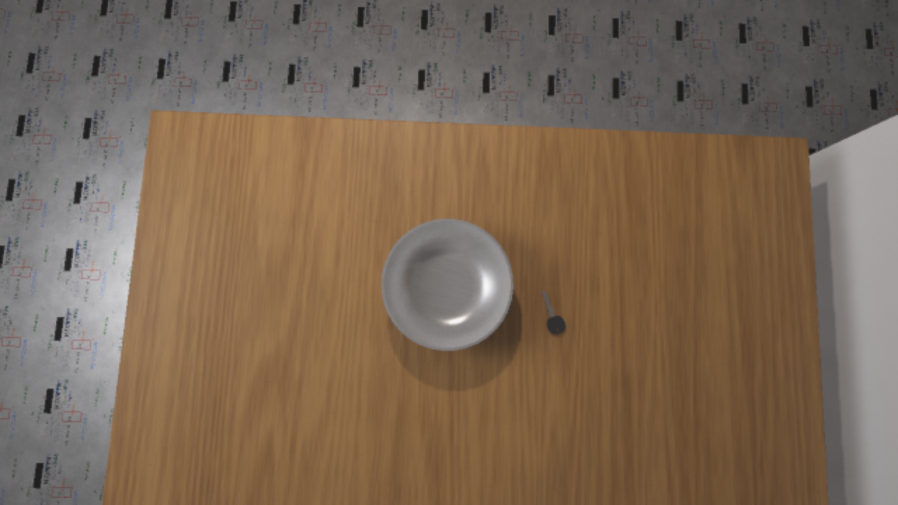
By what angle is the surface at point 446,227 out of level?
Around 57°
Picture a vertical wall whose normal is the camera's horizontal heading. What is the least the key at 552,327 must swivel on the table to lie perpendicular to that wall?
Around 23°
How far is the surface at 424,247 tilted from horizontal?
Around 41°
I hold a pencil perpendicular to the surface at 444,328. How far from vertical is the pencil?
Around 40°
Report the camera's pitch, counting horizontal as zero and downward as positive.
Around 82°
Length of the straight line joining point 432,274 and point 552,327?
Around 15.4 cm
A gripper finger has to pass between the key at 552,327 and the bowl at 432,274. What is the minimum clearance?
Around 5.2 cm
